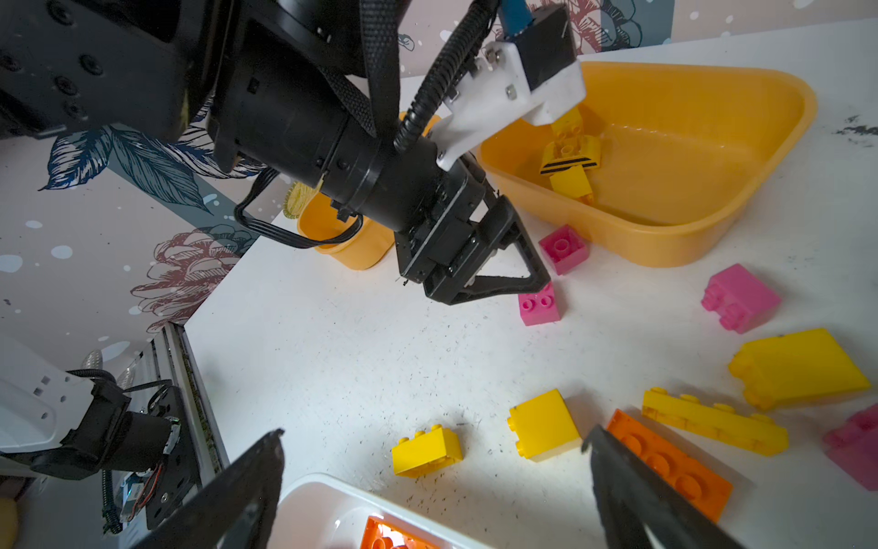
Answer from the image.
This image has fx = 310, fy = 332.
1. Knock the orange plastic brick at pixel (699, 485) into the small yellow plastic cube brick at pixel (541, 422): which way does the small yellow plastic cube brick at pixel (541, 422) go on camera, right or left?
left
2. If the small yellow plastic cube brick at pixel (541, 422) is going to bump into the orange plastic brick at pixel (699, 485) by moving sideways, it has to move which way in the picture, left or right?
right
